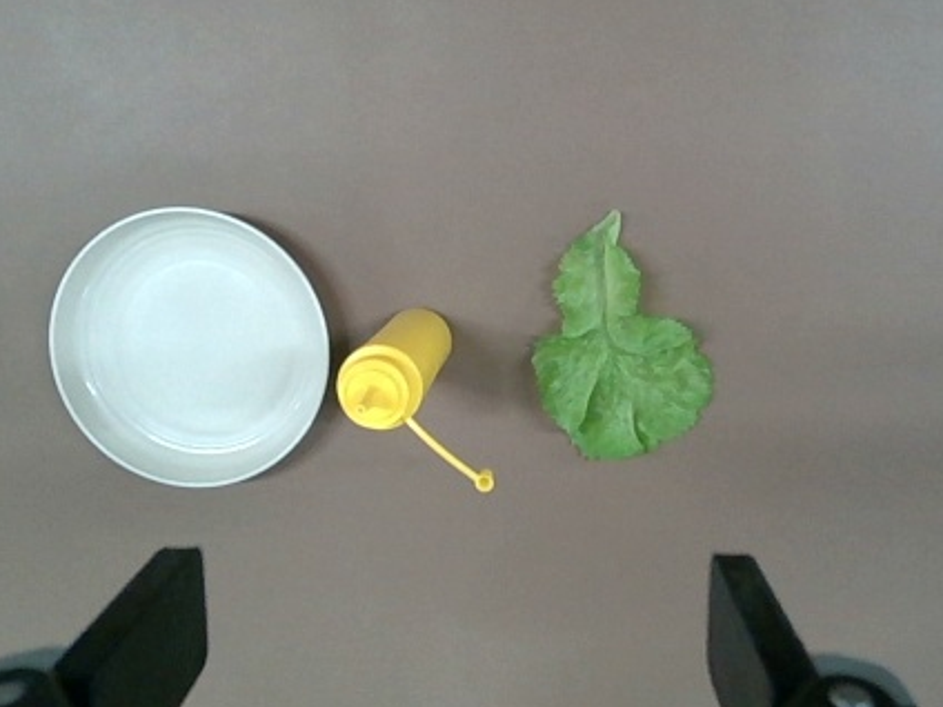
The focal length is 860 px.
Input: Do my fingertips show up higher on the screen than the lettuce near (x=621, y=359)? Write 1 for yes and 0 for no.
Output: 0
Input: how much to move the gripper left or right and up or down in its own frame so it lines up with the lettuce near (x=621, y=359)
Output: right: 8.3cm, down: 5.6cm
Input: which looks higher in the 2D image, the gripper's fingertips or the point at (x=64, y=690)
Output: the gripper's fingertips
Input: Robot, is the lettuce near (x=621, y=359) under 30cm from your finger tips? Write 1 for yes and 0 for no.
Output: 0
